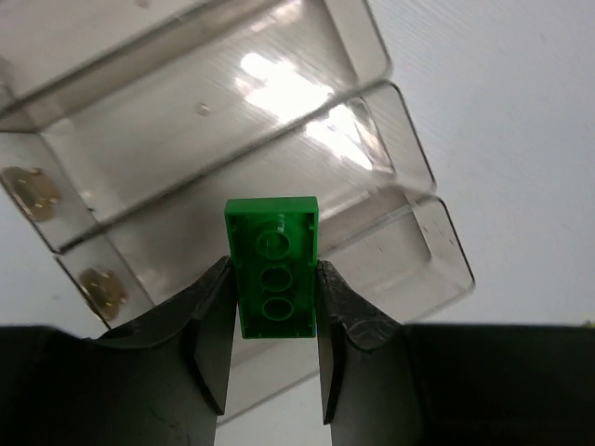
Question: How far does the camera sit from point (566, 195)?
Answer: 12.3 in.

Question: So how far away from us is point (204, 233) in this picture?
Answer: 11.2 in.

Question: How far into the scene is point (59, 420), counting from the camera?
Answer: 1.6 in.

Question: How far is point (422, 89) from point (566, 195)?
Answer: 6.4 in.

